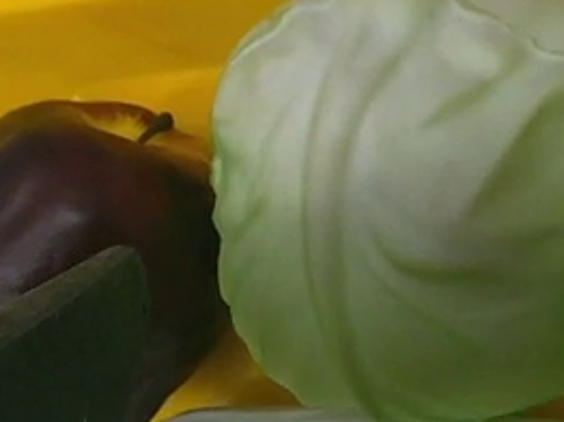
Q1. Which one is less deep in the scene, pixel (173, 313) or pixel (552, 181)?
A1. Comparing pixel (173, 313) with pixel (552, 181), the nearer to the camera is pixel (552, 181).

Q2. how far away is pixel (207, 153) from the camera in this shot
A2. Judging by eye, pixel (207, 153) is 218mm from the camera.

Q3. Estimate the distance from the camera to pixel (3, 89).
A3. The distance from the camera to pixel (3, 89) is 242mm.

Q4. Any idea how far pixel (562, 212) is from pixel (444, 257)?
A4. The direct distance between pixel (562, 212) and pixel (444, 257) works out to 21mm.

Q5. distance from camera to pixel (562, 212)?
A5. The depth of pixel (562, 212) is 132mm.

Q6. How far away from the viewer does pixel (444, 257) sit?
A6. Pixel (444, 257) lies at roughly 134mm from the camera.

